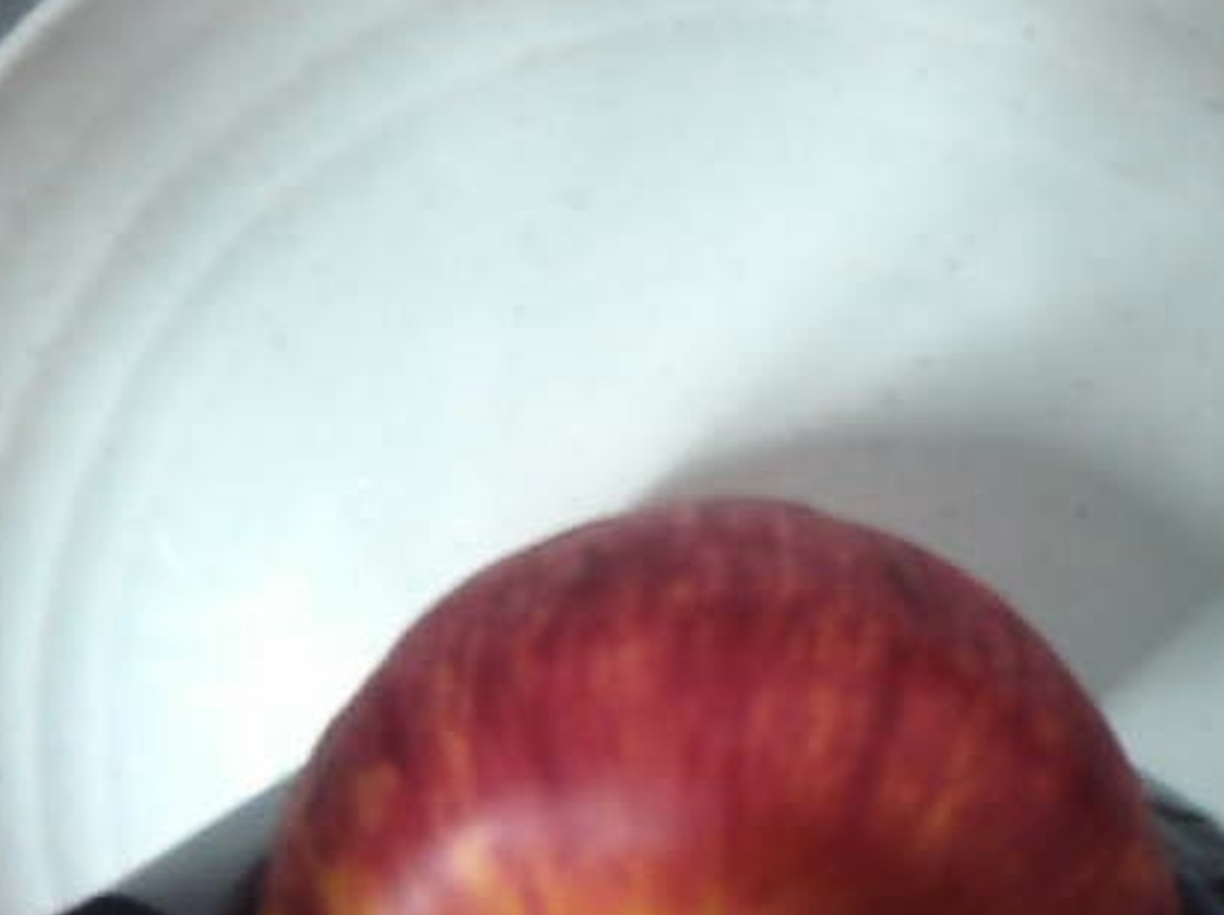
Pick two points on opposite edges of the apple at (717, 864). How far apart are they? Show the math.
True size ≈ 6.0 cm
Opposite edges: (271, 864), (1169, 864)
Size in the image = 1169 − 271 = 898 px
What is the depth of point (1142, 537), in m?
0.131
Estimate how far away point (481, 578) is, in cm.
9.3
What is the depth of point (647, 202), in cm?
13.4
